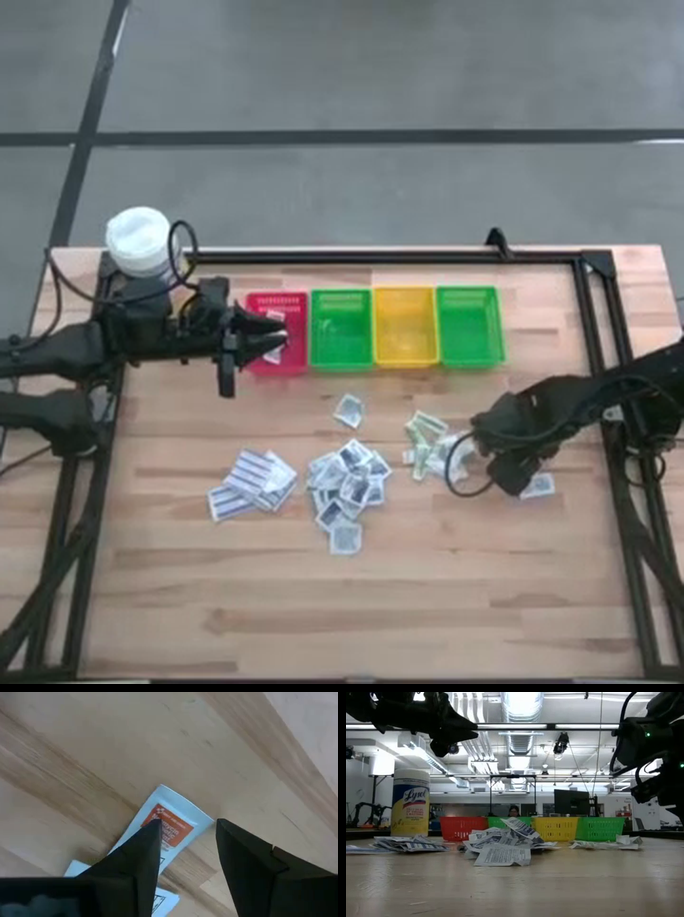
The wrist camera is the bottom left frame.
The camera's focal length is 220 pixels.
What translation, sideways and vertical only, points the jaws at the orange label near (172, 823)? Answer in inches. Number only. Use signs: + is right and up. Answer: -0.4, 0.2
